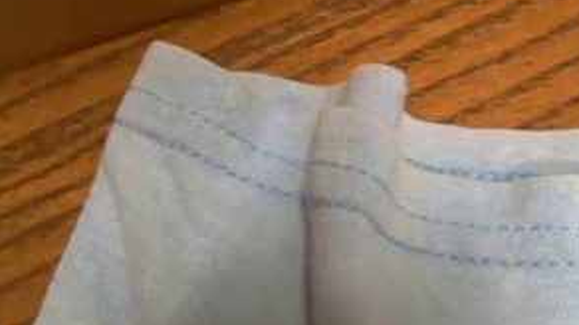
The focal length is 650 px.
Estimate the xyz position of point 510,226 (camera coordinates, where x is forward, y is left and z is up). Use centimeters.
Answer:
(10.8, -3.8, -1.1)

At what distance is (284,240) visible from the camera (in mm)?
114

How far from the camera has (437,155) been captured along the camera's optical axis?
0.12 metres

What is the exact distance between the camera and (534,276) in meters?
0.10

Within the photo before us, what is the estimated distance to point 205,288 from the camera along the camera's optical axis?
113 mm

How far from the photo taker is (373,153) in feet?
0.38

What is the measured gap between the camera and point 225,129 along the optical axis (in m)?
0.12

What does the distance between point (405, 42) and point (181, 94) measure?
0.04 m

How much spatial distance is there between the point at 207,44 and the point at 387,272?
0.06m

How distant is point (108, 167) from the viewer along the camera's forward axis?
12.4cm

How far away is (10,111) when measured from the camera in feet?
0.44

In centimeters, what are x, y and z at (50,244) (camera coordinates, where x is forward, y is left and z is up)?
(12.1, 4.3, -1.5)

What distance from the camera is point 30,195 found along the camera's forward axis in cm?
12.6

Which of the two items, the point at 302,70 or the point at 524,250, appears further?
the point at 302,70

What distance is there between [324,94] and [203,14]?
32 mm

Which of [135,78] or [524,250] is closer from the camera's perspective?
[524,250]

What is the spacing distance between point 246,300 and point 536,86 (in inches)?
2.69

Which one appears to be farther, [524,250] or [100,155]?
[100,155]

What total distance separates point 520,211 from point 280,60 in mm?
55

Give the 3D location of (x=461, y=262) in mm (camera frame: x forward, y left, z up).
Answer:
(107, -29, -17)

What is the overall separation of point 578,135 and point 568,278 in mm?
28
